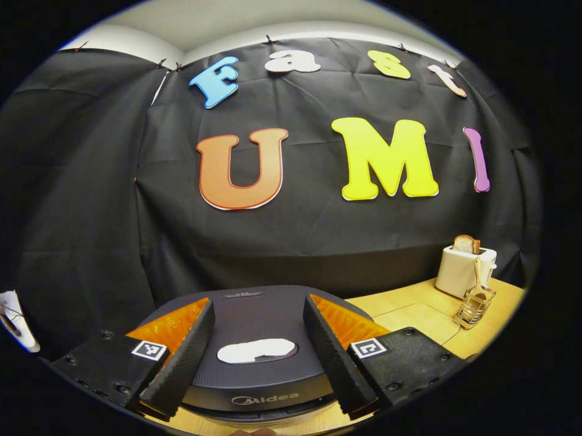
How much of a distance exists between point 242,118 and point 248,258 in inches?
20.92

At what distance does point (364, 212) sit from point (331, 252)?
0.160 m

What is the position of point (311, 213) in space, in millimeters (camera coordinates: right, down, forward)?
(59, -14, 539)

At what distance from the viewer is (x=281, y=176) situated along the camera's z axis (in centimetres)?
54.2

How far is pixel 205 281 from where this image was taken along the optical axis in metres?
0.583

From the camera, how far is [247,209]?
0.545 meters

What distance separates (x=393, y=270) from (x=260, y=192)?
503 millimetres

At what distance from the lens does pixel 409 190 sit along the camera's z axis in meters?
0.501

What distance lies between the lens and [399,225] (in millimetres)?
516

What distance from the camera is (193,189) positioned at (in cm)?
55.1

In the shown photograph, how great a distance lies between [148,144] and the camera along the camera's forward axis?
0.545 meters

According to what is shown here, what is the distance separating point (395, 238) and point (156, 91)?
122.6cm

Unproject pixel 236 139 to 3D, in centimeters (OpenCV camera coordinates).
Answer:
(-16.8, -29.2, 56.0)

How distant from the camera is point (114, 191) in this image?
451mm

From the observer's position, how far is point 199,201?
54.8 centimetres

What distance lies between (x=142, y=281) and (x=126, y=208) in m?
0.315

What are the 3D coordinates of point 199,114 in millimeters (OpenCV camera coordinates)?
(-336, -463, 583)

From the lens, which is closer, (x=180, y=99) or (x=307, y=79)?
(x=307, y=79)

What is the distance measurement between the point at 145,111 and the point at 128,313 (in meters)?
0.964
